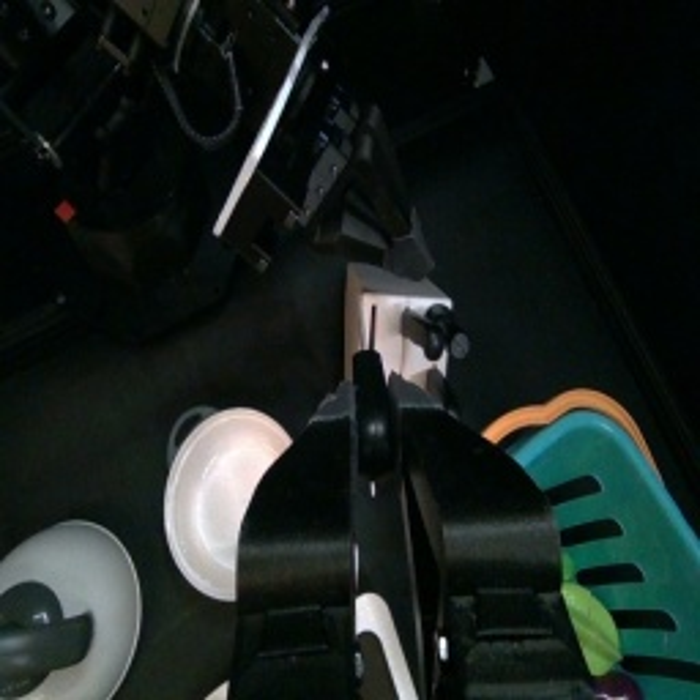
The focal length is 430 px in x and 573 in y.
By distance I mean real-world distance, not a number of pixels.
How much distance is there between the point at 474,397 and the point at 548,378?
8.8cm

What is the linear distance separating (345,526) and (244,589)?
0.018 metres

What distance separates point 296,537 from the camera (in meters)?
0.073

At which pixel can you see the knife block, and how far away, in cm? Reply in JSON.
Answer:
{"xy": [400, 332], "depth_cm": 33.3}

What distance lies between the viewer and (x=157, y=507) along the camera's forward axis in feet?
1.327

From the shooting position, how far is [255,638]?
6.9 cm

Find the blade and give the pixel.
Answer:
(272,127)

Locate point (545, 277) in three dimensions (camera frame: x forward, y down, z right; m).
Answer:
(0.505, -0.062, 0.228)

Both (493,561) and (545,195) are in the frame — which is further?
(545,195)

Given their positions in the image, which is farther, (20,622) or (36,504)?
(36,504)

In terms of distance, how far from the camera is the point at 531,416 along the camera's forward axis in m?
0.320

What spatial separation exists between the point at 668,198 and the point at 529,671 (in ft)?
1.495

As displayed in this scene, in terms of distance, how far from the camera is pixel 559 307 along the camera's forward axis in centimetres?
49.7

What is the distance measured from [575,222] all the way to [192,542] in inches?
19.24

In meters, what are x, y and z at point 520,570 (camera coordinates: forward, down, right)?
(0.072, 0.028, 0.028)

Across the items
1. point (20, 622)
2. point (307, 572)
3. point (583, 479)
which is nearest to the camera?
point (307, 572)

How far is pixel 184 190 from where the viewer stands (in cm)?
39.1

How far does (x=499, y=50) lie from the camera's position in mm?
541

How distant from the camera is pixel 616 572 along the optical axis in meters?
0.378
